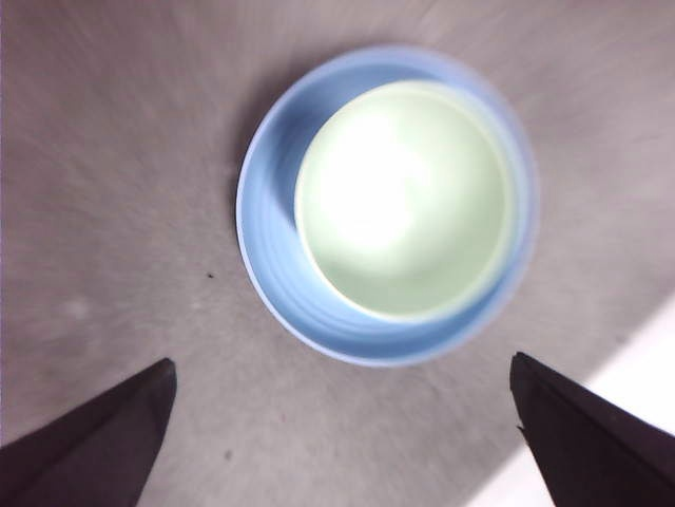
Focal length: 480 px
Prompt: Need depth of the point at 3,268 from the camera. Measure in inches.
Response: The camera is 11.2 inches from the point at 3,268.

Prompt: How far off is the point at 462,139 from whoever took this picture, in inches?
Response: Its depth is about 11.8 inches.

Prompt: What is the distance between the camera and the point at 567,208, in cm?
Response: The depth is 37.1 centimeters.

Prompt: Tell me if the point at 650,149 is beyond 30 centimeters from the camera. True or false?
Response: True

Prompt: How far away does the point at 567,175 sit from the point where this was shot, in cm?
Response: Looks like 36.8 centimeters.

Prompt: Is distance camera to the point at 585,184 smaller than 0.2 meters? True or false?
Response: False

